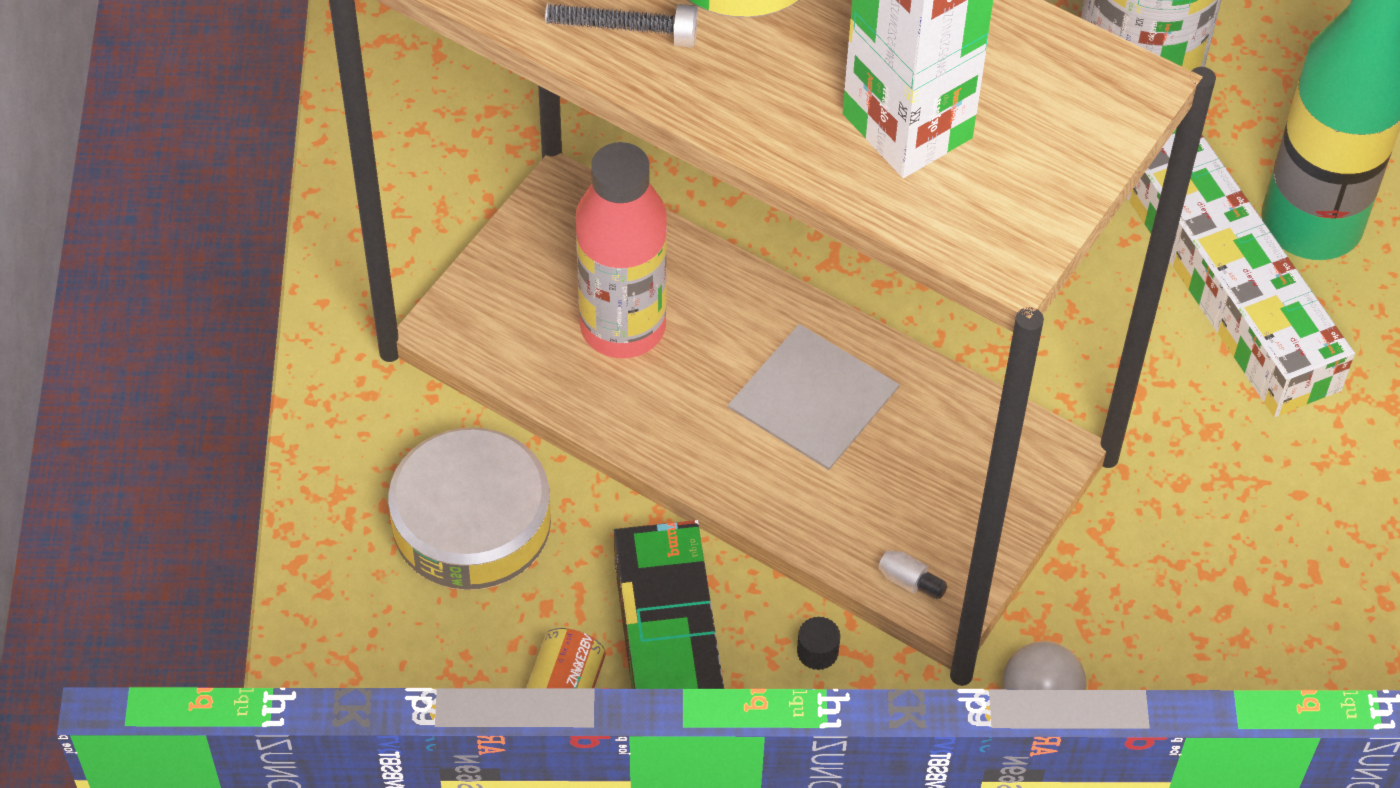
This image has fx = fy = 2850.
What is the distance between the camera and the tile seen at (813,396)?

Roughly 1.56 m

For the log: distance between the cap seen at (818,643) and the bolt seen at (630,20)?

Roughly 0.36 m

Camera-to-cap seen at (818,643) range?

Roughly 1.48 m

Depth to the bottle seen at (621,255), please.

Roughly 1.50 m

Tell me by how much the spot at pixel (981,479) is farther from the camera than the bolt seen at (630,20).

Roughly 0.25 m

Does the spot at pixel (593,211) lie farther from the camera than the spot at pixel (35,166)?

No

